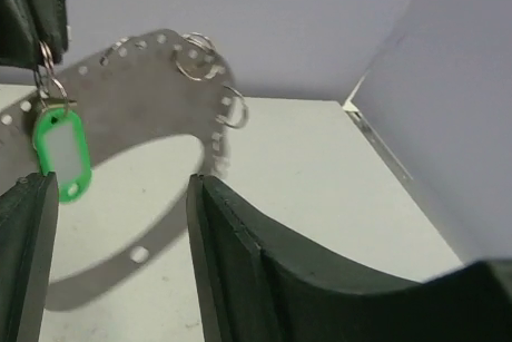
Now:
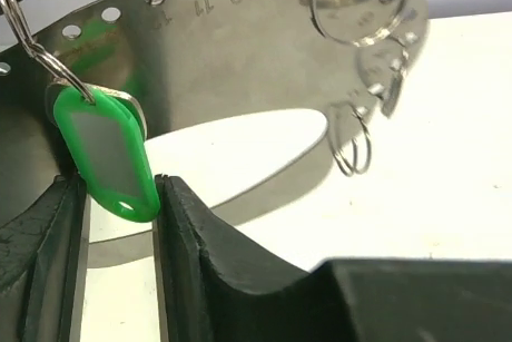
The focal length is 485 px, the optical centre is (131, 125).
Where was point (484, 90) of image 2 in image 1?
[271, 155]
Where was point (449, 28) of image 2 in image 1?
[254, 106]
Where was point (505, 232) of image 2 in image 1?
hidden
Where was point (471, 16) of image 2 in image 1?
[270, 98]
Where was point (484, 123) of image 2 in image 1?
[268, 178]
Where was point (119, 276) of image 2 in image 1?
out of view
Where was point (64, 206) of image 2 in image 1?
on the gripper
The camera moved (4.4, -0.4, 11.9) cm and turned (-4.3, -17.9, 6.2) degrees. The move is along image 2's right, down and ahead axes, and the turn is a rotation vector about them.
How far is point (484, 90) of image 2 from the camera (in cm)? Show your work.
In image 1: (271, 155)
Lens distortion: too large to triangulate
Depth by eye ≈ 56.5 cm
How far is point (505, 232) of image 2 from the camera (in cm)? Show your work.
In image 1: hidden, so can't triangulate
Depth by eye ≈ 43.5 cm
